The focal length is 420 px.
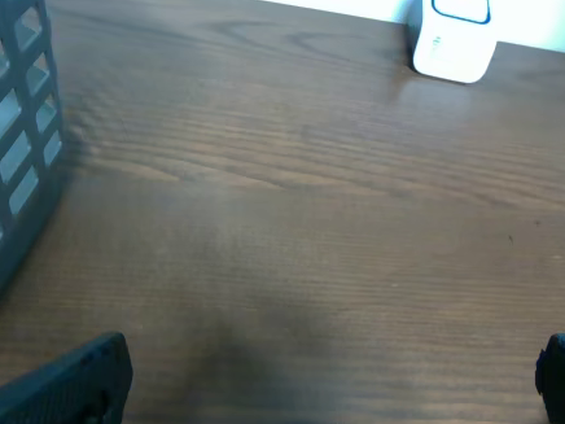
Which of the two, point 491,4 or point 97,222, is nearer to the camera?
point 97,222

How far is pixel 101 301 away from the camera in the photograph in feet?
0.80

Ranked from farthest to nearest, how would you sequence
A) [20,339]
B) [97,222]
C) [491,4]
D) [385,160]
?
[491,4] → [385,160] → [97,222] → [20,339]

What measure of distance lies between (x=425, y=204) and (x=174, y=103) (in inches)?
9.01

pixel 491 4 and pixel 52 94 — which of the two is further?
pixel 491 4

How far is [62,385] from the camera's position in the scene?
7.8 centimetres

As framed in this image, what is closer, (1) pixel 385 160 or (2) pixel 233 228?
(2) pixel 233 228

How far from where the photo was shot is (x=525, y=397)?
9.13 inches

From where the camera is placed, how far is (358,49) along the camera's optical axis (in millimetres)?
492

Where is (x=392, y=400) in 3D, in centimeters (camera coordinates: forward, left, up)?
(22.4, -6.0, -10.3)

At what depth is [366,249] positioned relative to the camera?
0.29m

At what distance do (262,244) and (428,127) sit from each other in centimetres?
22.4

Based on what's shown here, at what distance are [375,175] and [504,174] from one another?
5.23 inches

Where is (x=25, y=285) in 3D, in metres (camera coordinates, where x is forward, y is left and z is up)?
(0.245, 0.139, -0.040)

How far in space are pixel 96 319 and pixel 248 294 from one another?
8.1 centimetres

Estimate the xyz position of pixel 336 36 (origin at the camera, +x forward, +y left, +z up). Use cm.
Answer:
(50.7, -6.6, 21.3)

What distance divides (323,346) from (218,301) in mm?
66

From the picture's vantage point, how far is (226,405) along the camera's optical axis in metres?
0.21

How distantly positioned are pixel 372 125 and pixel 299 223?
0.15 metres

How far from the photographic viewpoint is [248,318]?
0.25 meters

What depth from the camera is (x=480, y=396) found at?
230 mm

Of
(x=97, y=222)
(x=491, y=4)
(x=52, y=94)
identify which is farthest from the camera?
(x=491, y=4)

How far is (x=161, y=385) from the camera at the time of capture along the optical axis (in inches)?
8.55
